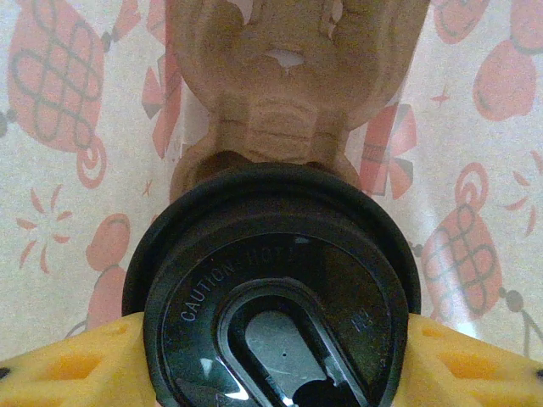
Q1. How far off is the spot at (288, 100) from whoever took this picture?
(A) 0.07 meters (B) 0.11 meters
A1. B

Q2. Which is closest to the camera between the spot at (131, 97) and the spot at (188, 275)?
(A) the spot at (131, 97) (B) the spot at (188, 275)
A2. B

Q3. Give me the range from the camera to the spot at (148, 393).
(A) 0.12 meters (B) 0.25 meters (C) 0.17 meters (D) 0.09 meters
A3. D

Q4. quick check: the spot at (338, 86) or the spot at (159, 355) closer to cam?
(A) the spot at (159, 355) (B) the spot at (338, 86)
A4. A

Q5. Give an estimate of the distance between the spot at (288, 100) and the spot at (27, 145).
(A) 0.07 meters (B) 0.10 meters (C) 0.16 meters (D) 0.04 meters
A5. B

Q6. How far does the spot at (131, 97) sit from the spot at (338, 86)?
(A) 0.08 meters (B) 0.04 meters
A6. A

Q7. Could you check if the spot at (27, 145) is closer to the camera than 0.092 meters?
(A) No (B) Yes
A7. A

Q8. Estimate the distance that separates the spot at (188, 275) and the spot at (148, 393).
(A) 0.04 meters (B) 0.07 meters
A8. A

